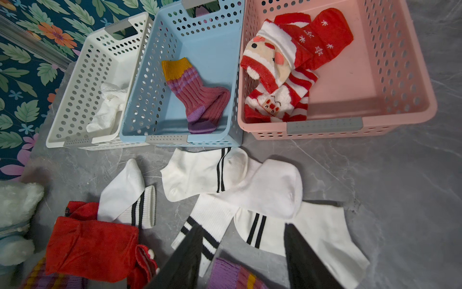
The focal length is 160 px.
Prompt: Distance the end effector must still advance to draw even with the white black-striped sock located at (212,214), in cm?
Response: 13.4 centimetres

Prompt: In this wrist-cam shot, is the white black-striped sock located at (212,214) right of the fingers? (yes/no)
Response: no

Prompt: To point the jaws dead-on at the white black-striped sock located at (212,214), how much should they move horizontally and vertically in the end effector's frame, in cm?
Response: 4.6 centimetres to the left / 14.3 centimetres down

